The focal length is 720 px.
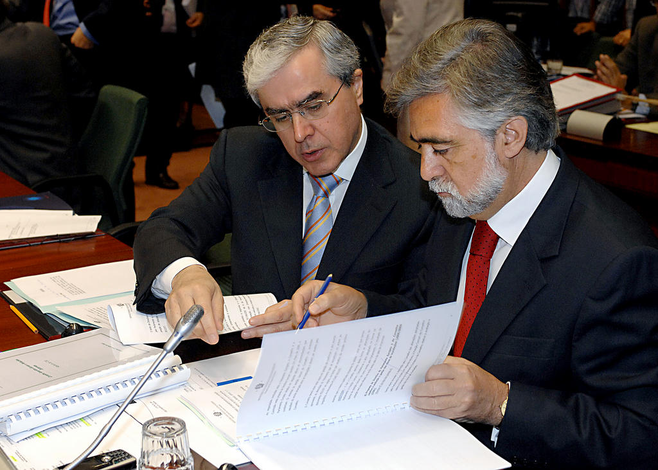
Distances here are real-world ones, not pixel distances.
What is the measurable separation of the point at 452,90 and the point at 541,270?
406 millimetres

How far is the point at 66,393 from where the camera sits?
1280mm

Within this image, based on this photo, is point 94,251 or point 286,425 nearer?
point 286,425

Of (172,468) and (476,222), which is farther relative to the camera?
(476,222)

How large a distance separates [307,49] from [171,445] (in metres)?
1.18

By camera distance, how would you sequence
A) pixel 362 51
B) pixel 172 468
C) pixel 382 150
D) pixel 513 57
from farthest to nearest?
pixel 362 51 → pixel 382 150 → pixel 513 57 → pixel 172 468

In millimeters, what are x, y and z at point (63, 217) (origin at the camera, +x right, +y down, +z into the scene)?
(-895, -58, 2418)

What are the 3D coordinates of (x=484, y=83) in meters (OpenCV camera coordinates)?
(0.31, -0.30, 1.43)

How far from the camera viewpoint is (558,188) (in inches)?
58.7

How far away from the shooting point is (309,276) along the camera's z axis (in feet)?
6.61

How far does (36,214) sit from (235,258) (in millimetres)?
820

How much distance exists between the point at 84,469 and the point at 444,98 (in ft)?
3.13

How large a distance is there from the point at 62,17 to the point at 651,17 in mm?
4047

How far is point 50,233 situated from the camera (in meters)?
2.30

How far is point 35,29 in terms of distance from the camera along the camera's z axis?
133 inches

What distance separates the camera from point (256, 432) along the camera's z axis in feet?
3.95

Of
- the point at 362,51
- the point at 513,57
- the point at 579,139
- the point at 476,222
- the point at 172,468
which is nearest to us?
the point at 172,468

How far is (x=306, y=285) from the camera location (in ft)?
4.97

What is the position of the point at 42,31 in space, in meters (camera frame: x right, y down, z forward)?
(-1.36, -0.96, 3.39)

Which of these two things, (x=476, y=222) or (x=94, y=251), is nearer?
(x=476, y=222)

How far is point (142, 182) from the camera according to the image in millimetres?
5930

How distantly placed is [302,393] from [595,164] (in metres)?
2.64

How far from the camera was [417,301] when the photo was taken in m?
1.85
